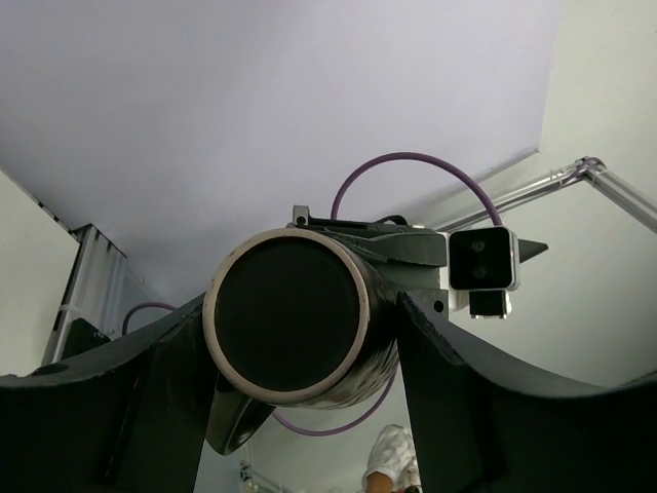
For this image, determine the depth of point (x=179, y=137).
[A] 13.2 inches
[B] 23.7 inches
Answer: [B] 23.7 inches
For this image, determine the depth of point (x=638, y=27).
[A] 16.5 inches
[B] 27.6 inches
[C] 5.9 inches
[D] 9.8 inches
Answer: [B] 27.6 inches
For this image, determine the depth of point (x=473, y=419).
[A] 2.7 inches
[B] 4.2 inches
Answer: [A] 2.7 inches
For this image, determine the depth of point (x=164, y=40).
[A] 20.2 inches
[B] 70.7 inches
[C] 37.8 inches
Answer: [A] 20.2 inches
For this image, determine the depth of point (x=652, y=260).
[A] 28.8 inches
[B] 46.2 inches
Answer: [B] 46.2 inches
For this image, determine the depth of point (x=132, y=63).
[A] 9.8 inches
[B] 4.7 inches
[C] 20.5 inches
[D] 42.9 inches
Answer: [C] 20.5 inches
